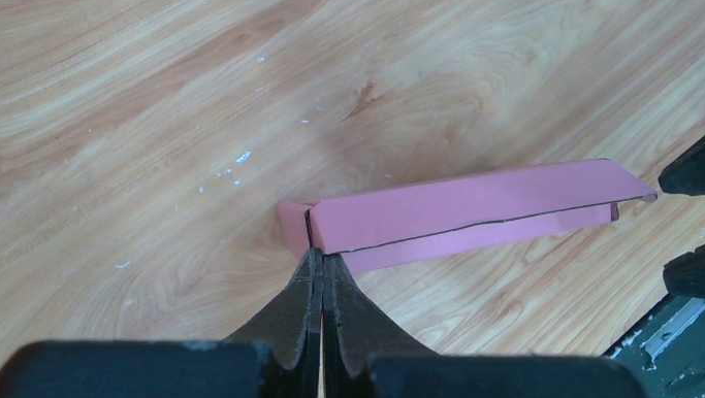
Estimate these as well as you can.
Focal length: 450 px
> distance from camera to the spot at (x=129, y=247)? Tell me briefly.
I'd say 210 millimetres.
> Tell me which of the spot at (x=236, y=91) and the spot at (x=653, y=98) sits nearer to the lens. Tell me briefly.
I'd say the spot at (x=236, y=91).
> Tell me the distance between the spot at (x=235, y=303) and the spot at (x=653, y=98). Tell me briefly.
It comes to 290 millimetres.
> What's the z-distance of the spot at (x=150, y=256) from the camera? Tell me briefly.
The camera is 212 millimetres from the spot at (x=150, y=256).
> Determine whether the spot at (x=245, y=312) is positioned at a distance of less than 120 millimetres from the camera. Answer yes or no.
no
